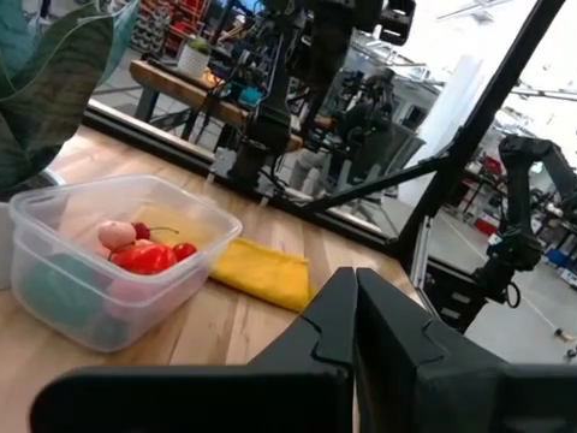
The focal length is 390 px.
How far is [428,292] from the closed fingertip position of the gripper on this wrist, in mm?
801

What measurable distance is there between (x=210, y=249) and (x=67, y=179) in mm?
281

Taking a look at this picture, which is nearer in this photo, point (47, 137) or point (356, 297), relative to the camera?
point (356, 297)

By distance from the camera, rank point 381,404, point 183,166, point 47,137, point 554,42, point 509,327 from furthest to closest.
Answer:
point 554,42 → point 509,327 → point 183,166 → point 47,137 → point 381,404

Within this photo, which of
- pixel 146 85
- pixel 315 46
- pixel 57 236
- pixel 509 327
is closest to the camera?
pixel 57 236

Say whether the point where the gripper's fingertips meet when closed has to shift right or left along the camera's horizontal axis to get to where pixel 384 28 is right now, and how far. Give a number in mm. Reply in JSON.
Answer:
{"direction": "right", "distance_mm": 100}

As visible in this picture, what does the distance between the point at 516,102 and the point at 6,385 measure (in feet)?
15.802

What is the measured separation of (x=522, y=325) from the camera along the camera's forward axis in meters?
3.518

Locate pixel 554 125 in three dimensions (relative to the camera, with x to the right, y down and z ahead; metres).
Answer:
(2.854, -0.976, 3.902)

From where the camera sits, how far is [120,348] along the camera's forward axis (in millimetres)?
307

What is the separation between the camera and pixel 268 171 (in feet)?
2.593

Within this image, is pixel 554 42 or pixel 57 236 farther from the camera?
pixel 554 42

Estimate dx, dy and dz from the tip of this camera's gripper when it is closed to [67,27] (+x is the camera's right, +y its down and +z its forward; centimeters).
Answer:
(-15.5, -13.6, 14.4)

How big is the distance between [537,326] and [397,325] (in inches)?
177.55

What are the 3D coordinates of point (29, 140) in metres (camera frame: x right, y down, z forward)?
(-0.181, -0.054, 0.291)

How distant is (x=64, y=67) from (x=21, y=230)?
11.3 cm

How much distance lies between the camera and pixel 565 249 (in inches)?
189.74

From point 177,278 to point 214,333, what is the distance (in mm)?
106

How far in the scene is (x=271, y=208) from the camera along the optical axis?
2.505 ft

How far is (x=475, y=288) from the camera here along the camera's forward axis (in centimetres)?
83.8

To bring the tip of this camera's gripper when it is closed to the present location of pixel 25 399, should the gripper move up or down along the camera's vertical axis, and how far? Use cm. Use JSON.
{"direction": "down", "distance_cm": 9.3}

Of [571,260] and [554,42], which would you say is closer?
[554,42]

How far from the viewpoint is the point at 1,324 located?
29.3 centimetres

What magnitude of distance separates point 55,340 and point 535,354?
3.674 meters

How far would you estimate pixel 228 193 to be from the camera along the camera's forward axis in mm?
735

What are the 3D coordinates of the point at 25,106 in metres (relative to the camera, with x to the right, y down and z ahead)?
(-0.166, -0.070, 0.263)

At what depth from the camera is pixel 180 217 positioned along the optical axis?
42.5 cm
